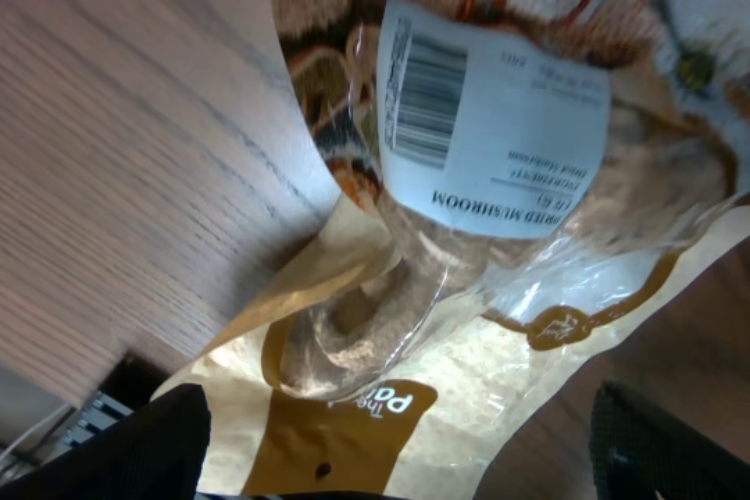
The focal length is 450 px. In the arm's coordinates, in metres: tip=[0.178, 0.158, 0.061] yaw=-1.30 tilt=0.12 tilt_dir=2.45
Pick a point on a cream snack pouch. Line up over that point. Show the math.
Cream snack pouch: at (565, 140)
Where the gripper would land: (386, 314)
Error right in the image ≈ 0.035 m
Error up in the image ≈ 0.051 m
Image right, in the arm's axes = (cos(yaw), sin(yaw)) = (cos(-1.30), sin(-1.30)) = (0.267, -0.964)
Image up, in the arm's axes = (-sin(yaw), cos(yaw)) = (0.964, 0.267)
Move = error right * image right + error up * image up = 0.035 * (0.267, -0.964) + 0.051 * (0.964, 0.267) = (0.059, -0.020) m
Goal = tip + move = (0.178, 0.158) + (0.059, -0.020) = (0.237, 0.138) m
Length of the move = sqrt(0.059^2 + (-0.020)^2) = 0.062 m
Lined up before the move (within 0.02 m)? 0.062 >= 0.02, so no
